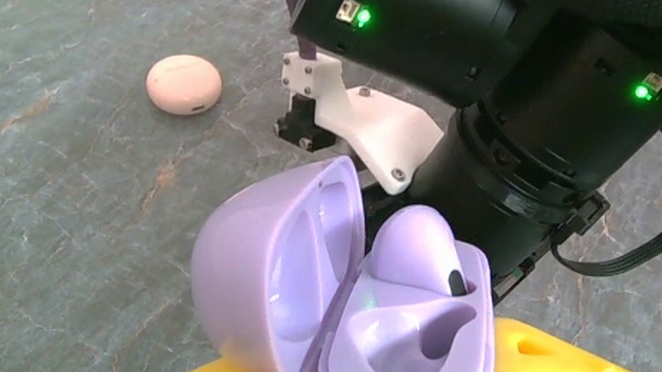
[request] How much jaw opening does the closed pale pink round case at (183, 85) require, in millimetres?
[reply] 48mm
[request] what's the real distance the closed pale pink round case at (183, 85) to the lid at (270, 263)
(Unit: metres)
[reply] 0.354m
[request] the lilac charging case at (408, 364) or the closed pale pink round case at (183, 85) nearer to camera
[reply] The lilac charging case
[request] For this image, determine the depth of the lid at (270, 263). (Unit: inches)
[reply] 2.4in
